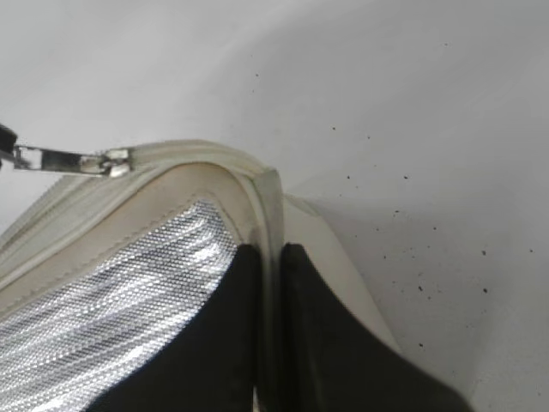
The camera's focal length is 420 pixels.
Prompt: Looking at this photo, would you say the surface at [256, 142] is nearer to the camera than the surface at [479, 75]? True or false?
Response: false

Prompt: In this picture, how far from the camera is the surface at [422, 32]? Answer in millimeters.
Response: 216

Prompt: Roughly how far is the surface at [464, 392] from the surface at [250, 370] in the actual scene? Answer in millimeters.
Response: 166

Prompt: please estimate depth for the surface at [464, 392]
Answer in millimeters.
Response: 195

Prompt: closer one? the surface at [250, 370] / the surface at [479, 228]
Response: surface at [250, 370]

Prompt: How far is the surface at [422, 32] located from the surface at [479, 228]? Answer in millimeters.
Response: 102

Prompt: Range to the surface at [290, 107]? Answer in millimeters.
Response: 236

